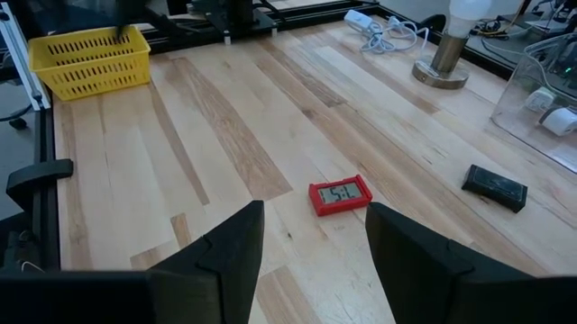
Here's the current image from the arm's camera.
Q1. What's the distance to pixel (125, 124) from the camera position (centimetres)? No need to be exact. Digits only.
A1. 40

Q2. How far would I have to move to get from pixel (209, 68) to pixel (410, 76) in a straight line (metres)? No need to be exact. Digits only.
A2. 0.36

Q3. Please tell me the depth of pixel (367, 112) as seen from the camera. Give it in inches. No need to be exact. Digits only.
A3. 18

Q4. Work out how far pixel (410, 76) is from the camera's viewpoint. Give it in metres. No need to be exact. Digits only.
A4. 0.54

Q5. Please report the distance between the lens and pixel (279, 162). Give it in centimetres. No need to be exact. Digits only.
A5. 36

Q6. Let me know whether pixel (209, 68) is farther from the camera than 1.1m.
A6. nope

